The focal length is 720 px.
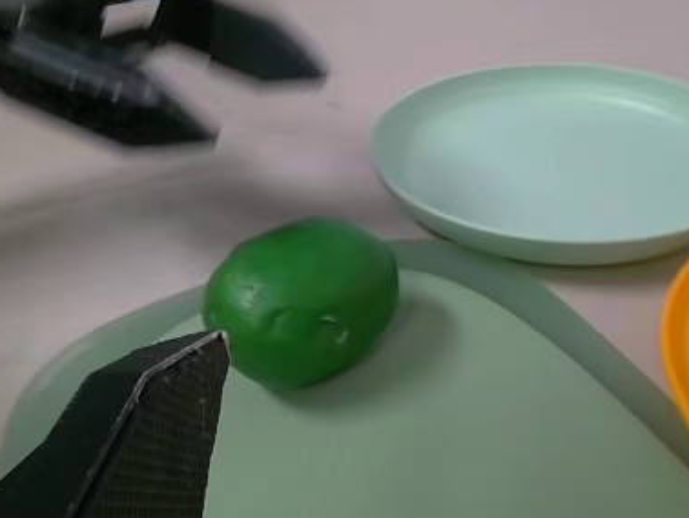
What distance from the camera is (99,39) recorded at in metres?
0.277

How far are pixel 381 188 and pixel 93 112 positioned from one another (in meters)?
0.154

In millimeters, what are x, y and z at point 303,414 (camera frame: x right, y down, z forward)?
(-13, 52, 239)

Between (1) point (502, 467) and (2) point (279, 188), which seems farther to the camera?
(2) point (279, 188)

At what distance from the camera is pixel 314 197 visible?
36.1cm

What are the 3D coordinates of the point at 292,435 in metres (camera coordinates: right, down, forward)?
(-0.016, 0.057, 0.233)

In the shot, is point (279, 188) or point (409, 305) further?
point (279, 188)

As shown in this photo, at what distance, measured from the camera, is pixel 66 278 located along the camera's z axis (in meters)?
0.327

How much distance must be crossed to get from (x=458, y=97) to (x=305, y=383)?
245 mm

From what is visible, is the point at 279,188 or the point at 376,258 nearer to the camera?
the point at 376,258

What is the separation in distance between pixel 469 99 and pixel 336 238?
0.210 m

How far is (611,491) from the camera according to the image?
20.1cm

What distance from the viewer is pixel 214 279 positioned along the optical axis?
23.6 cm

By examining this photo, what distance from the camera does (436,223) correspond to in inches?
12.09

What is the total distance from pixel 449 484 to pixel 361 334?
0.055 m

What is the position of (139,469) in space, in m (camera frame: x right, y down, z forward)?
(-0.020, 0.021, 0.071)

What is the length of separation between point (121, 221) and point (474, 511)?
0.235m

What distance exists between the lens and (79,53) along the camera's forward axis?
253mm

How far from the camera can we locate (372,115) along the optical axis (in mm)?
443

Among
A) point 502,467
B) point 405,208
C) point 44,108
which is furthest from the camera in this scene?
point 405,208

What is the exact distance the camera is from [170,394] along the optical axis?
0.081 meters

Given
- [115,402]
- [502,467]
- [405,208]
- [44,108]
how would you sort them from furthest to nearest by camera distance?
1. [405,208]
2. [44,108]
3. [502,467]
4. [115,402]

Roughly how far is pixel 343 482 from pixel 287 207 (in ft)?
0.560
